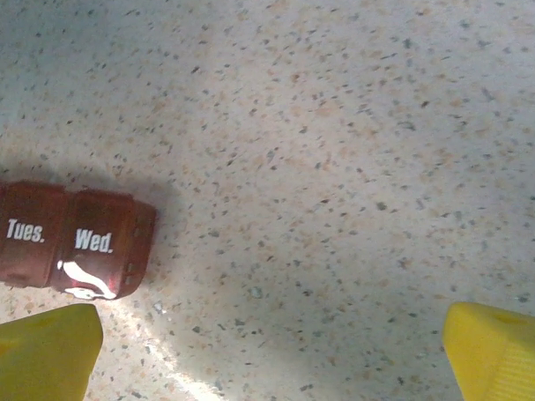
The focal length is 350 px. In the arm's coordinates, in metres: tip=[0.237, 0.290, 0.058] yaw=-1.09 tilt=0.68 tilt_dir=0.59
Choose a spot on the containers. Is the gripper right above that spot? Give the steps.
Containers: pixel (66, 241)
Spot straight below the gripper: (280, 303)
Offset right in the image ≈ -0.080 m
Offset up in the image ≈ 0.025 m
Image right, in the arm's axes = (cos(yaw), sin(yaw)) = (cos(-1.09), sin(-1.09)) = (0.462, -0.887)
Image up, in the arm's axes = (-sin(yaw), cos(yaw)) = (0.887, 0.462)
Move = offset right × image right + offset up × image up = -0.080 × (0.462, -0.887) + 0.025 × (0.887, 0.462) = (-0.015, 0.083) m
New position = tip + move = (0.237, 0.290) + (-0.015, 0.083) = (0.222, 0.373) m
Length of the move = √((-0.015)² + 0.083²) = 0.084 m
Lined up (within 0.02 m)? 0.084 ≥ 0.02, so no
